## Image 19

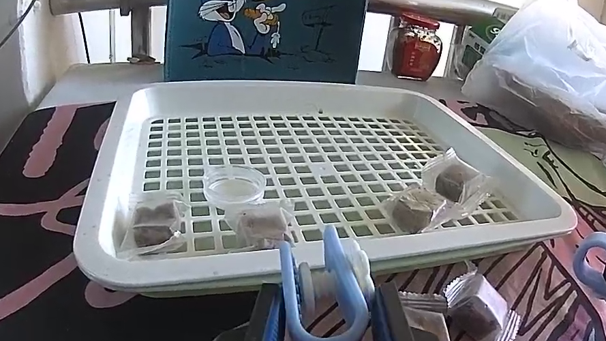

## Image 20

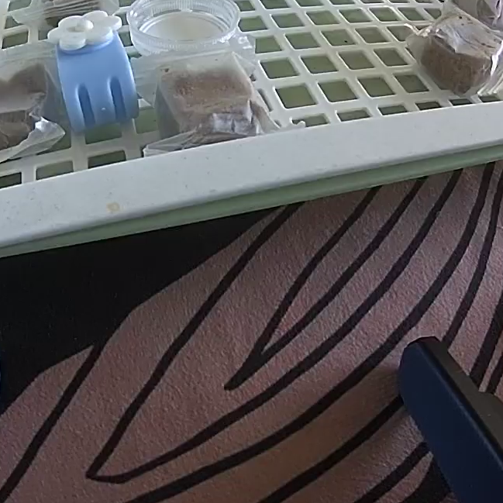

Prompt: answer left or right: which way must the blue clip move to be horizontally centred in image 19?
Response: left

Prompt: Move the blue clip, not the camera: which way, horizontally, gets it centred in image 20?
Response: right

